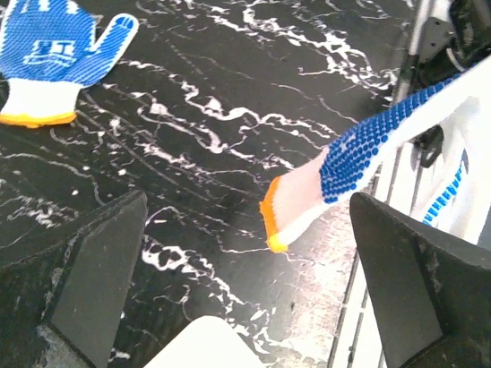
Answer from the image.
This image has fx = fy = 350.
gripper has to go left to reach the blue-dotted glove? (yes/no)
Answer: yes
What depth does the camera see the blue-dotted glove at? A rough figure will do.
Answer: approximately 38 cm
